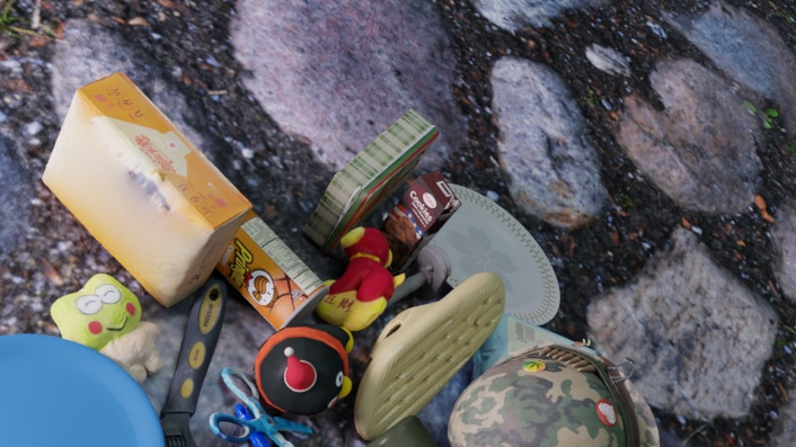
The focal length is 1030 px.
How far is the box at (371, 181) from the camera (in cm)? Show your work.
Opposite edges: (307, 237), (428, 121)
Physical size ≈ 20.6 cm
Size in the image = √((428 - 307)² + (237 - 121)²) = 168 px
Depth = focal length · physical size / size in the image = 1030 · 20.6 / 168 = 126.3 cm
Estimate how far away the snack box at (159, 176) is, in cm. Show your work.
Opposite edges: (68, 109), (218, 262)
Physical size ≈ 21.9 cm
Size in the image = √((218 - 68)² + (262 - 109)²) = 214 px
Depth = focal length · physical size / size in the image = 1030 · 21.9 / 214 = 105.4 cm
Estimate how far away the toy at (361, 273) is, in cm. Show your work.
Opposite edges: (381, 232), (347, 330)
Physical size ≈ 12.0 cm
Size in the image = √((381 - 347)² + (330 - 232)²) = 104 px
Depth = focal length · physical size / size in the image = 1030 · 12.0 / 104 = 118.8 cm
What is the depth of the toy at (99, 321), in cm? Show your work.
Opposite edges: (64, 295), (158, 371)
Physical size ≈ 11.8 cm
Size in the image = √((158 - 64)² + (371 - 295)²) = 121 px
Depth = focal length · physical size / size in the image = 1030 · 11.8 / 121 = 100.4 cm
